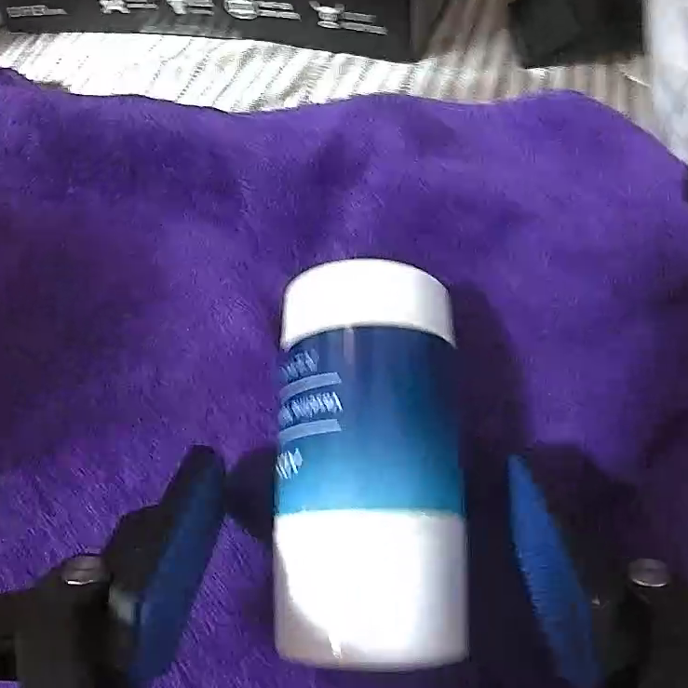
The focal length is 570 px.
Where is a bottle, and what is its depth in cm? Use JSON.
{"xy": [371, 530], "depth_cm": 8.9}
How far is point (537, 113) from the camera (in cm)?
13.2
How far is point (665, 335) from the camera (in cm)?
11.1
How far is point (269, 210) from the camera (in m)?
0.14
